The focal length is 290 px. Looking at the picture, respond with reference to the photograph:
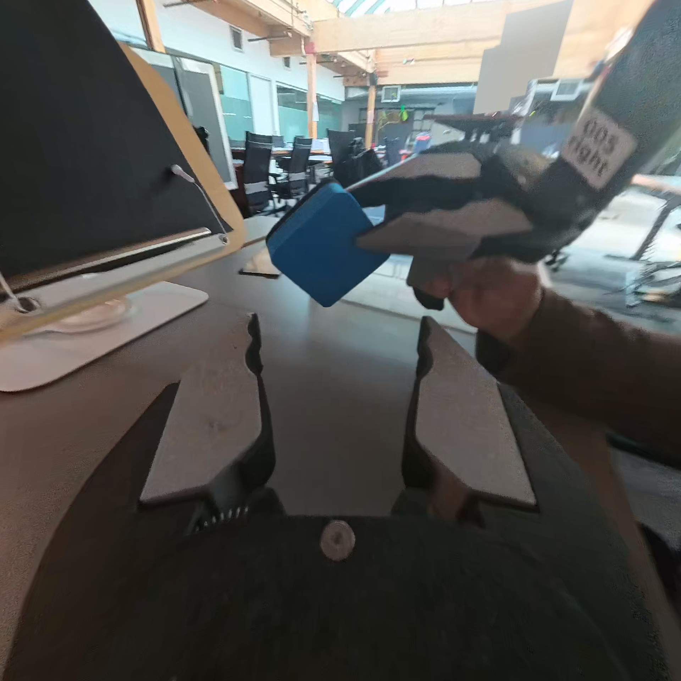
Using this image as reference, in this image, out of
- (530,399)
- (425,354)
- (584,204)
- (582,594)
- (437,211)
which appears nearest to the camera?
(582,594)

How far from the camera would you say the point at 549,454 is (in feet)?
0.23

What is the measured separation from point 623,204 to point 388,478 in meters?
6.66

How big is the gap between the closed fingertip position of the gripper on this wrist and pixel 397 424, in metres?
0.13

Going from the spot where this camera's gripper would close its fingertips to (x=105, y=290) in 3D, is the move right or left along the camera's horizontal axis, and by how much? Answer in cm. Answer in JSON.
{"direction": "left", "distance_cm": 19.0}

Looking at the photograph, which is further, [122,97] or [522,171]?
[122,97]

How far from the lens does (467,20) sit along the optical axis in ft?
15.69

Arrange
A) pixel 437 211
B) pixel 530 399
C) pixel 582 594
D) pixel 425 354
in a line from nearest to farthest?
pixel 582 594 < pixel 425 354 < pixel 437 211 < pixel 530 399

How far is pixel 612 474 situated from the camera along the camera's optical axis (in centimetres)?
20.6

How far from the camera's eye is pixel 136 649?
0.04 m

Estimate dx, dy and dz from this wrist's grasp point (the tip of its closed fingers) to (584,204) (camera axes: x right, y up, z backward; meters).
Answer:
(0.150, 0.069, -0.022)

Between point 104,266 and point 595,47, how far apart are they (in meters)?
7.43

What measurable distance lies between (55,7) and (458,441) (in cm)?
48.8

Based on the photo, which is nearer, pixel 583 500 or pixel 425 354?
pixel 583 500

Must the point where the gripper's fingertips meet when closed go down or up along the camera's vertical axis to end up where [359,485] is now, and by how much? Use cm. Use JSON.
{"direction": "down", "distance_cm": 11.2}

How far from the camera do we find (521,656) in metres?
0.04

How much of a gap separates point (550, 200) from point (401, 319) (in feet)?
0.73

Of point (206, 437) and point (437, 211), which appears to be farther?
point (437, 211)

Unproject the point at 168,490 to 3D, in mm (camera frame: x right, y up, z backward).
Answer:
(-37, -32, -61)

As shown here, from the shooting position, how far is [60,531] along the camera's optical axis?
0.180 ft

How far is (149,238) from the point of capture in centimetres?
28.2

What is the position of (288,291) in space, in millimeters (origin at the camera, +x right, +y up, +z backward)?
(-79, 75, -438)

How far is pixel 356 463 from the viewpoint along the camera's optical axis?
0.21 m

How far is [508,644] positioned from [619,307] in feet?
9.88

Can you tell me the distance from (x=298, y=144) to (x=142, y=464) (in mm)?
4052

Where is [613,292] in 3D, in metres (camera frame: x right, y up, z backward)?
(2.283, 0.400, -2.393)

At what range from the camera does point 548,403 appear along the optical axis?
0.890 ft
